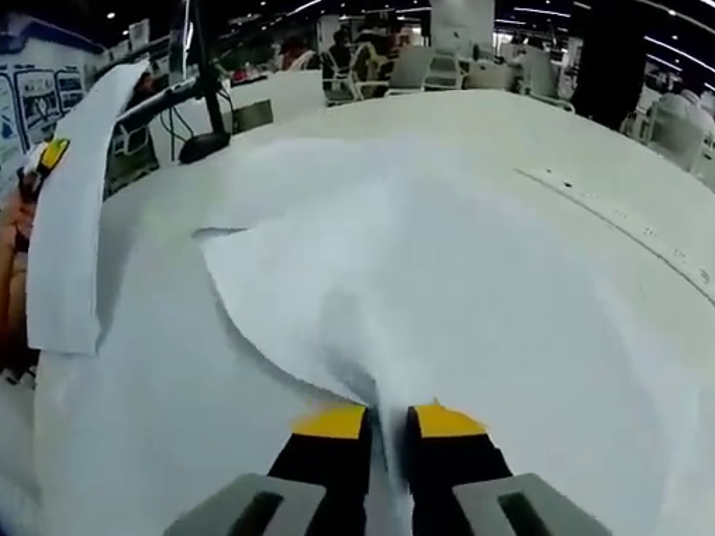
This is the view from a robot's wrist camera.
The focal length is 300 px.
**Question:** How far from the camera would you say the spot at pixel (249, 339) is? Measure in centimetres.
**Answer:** I'd say 16 cm.

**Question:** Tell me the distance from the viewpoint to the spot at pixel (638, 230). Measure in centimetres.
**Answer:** 19 cm, roughly.

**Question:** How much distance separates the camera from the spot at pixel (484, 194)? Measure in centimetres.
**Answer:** The depth is 25 cm.

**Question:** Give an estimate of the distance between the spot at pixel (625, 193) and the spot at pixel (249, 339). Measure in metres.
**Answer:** My estimate is 0.43 m.

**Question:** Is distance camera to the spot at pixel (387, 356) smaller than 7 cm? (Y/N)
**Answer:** N

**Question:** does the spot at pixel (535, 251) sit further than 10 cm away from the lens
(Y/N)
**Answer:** Y

